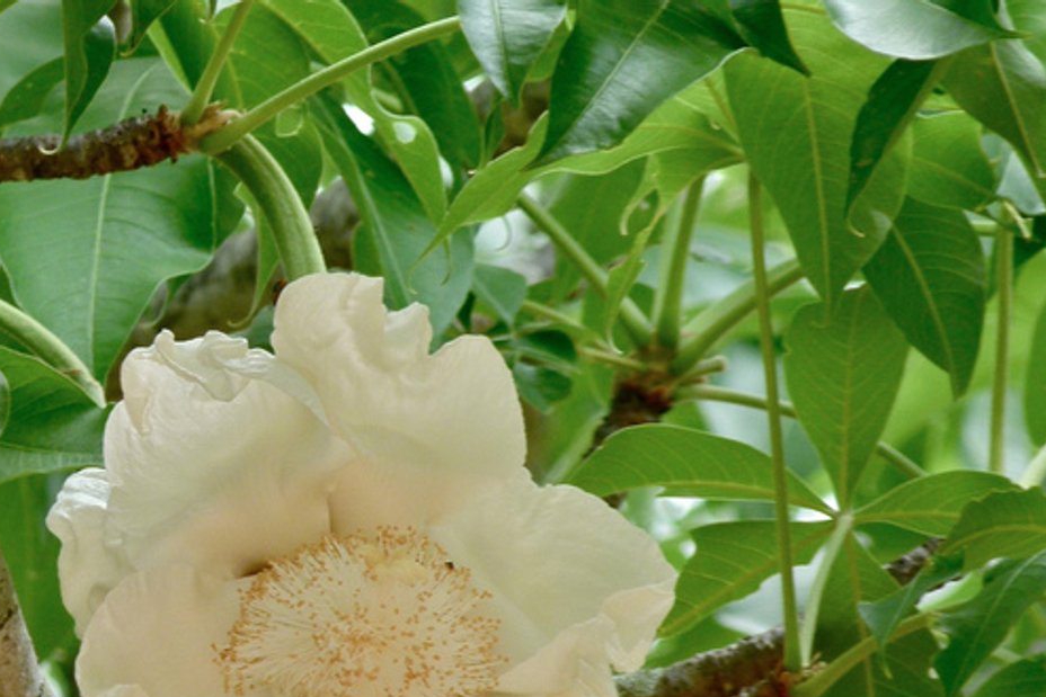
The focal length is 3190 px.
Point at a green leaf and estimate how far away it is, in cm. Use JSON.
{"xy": [105, 237], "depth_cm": 79.0}
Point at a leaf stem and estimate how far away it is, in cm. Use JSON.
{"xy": [778, 431], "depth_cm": 80.2}
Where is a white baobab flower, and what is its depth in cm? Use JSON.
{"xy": [347, 613], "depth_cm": 68.8}
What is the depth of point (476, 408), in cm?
68.0
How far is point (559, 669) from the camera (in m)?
0.685
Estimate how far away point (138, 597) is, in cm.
68.3
